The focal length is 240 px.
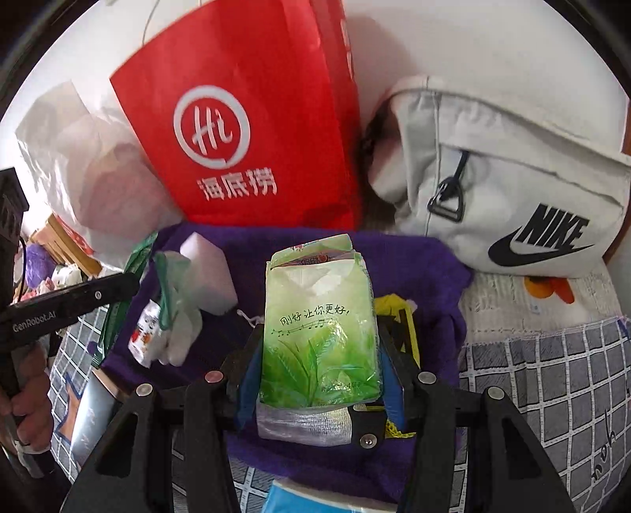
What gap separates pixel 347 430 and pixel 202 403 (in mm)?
103

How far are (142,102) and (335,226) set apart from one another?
9.73 inches

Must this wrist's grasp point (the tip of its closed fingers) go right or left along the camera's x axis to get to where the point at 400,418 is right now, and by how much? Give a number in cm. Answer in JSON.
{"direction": "right", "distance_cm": 2.5}

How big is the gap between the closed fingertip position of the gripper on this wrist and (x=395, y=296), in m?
0.067

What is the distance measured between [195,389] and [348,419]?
0.102 m

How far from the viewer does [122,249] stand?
0.850ft

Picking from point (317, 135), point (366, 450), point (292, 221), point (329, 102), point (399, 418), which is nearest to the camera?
point (399, 418)

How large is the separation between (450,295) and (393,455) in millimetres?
124

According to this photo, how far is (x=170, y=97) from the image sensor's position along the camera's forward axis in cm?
14.7

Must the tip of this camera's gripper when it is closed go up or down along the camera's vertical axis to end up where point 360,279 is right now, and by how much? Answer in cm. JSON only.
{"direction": "up", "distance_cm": 3.1}

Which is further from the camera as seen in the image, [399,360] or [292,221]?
[292,221]

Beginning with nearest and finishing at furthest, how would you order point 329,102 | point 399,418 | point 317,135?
1. point 399,418
2. point 329,102
3. point 317,135

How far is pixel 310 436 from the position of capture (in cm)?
13.6

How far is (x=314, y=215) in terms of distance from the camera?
0.234 meters

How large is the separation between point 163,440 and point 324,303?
0.289 feet

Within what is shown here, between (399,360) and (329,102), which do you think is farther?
(329,102)

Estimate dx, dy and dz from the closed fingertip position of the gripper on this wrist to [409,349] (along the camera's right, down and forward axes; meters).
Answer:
(0.060, 0.019, 0.024)

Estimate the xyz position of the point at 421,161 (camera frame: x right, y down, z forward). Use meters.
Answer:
(0.087, -0.092, 0.182)

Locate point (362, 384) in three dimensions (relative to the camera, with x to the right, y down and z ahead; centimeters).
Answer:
(1.7, 4.6, 8.8)

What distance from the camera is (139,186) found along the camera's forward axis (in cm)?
24.7

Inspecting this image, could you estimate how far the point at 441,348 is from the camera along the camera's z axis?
0.150 metres

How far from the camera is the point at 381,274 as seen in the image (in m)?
0.216

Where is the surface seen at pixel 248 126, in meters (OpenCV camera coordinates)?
(-0.059, -0.116, 0.169)

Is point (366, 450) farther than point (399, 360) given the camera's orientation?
Yes

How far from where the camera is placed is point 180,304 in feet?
0.654

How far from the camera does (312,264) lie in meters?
0.122

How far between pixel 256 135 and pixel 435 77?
6.03 inches
